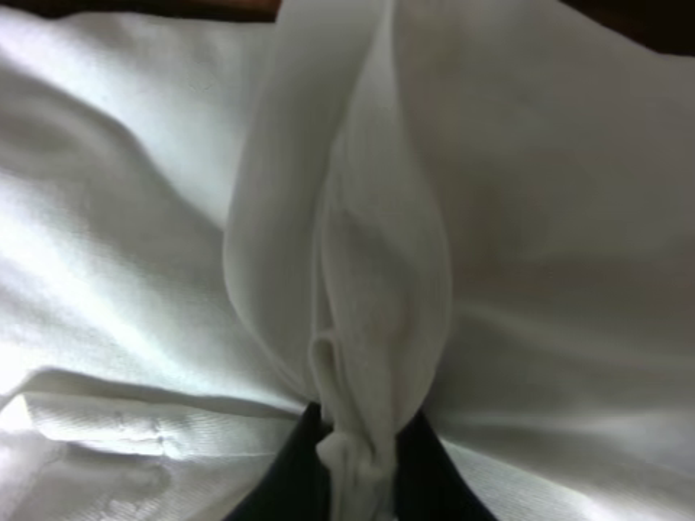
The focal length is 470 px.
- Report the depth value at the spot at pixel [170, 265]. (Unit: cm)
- 9.6 centimetres.
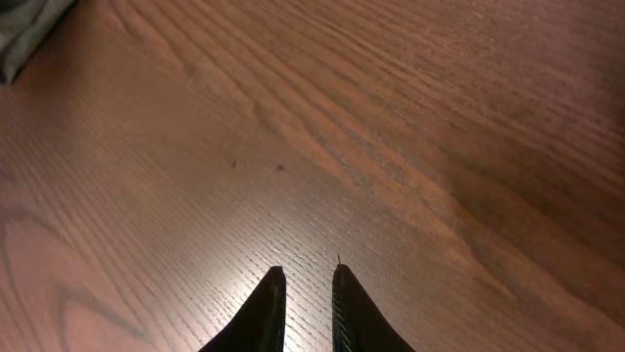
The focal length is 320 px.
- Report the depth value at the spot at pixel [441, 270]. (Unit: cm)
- 18.7 centimetres.
